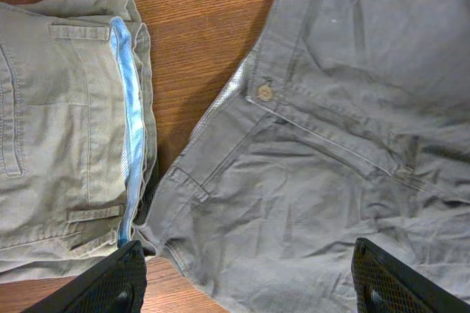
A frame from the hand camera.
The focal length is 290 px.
Give me the depth of the grey shorts seen at x=365, y=138. A rough figure will do. 31 cm
Which way, and how far, should the hand shift sideways to be centered on the grey shorts seen at x=365, y=138? A rough figure will do. right 12 cm
